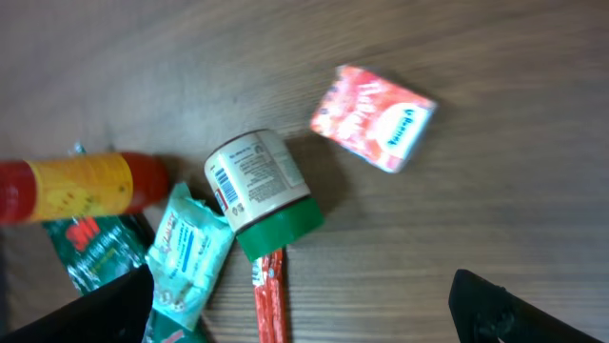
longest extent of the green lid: 6.1 cm.
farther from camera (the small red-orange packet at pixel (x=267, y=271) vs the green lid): The small red-orange packet.
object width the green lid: 2.3 cm.
